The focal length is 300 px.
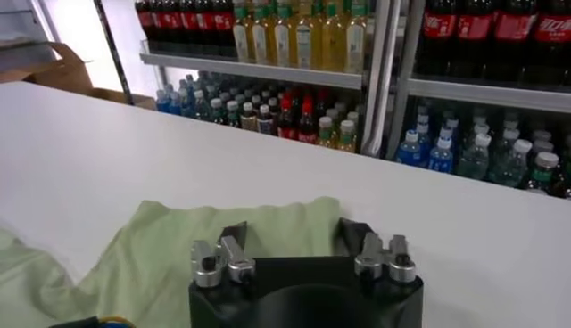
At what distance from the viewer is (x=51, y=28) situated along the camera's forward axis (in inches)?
91.61

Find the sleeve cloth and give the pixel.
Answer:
[179,241]

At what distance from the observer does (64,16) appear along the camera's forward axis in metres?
2.230

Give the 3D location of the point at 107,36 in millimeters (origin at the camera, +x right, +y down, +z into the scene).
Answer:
(-660, -479, 1068)

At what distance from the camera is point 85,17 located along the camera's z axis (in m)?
2.133

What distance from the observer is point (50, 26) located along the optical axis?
232.2 cm

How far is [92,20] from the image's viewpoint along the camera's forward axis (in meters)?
2.126

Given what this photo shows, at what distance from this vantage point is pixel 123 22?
6.387ft

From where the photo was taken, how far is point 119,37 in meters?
2.008

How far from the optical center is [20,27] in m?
2.303
